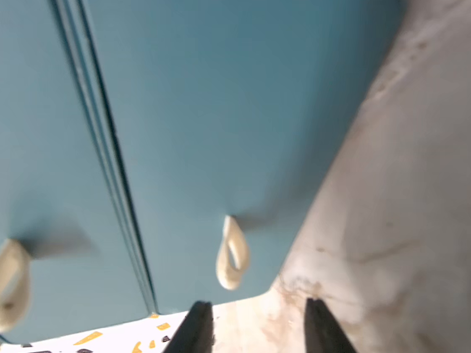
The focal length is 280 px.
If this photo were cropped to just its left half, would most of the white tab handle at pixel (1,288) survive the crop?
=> yes
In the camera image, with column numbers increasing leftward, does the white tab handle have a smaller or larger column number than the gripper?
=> larger
